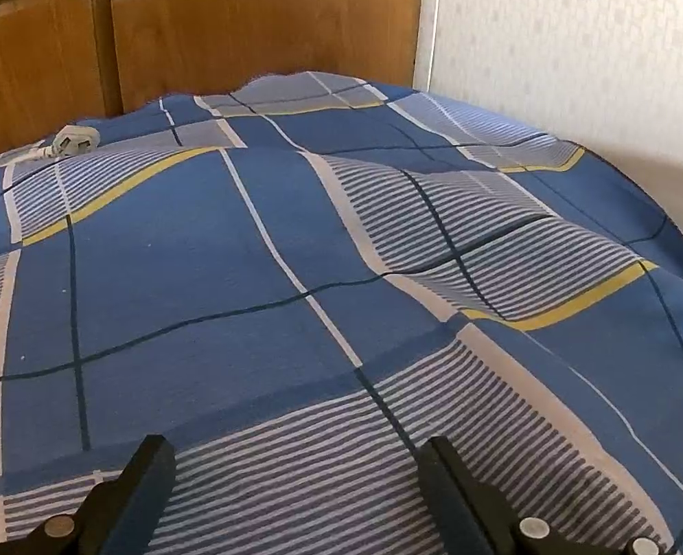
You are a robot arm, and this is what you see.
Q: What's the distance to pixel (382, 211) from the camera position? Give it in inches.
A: 7.9 inches
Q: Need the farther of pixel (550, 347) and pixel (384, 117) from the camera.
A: pixel (384, 117)
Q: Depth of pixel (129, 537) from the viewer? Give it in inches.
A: 2.6 inches
